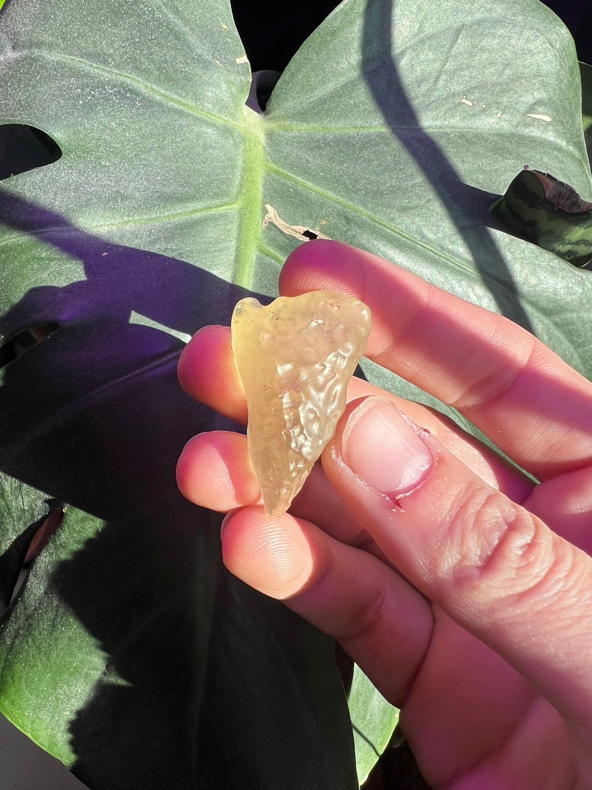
From the image, the width of the yellow translucent stone is estimated at 1.8 cm.
The longest measurement of the yellow translucent stone is around 3.6 cm.
The range from the camera to the yellow translucent stone is 13.9 cm.
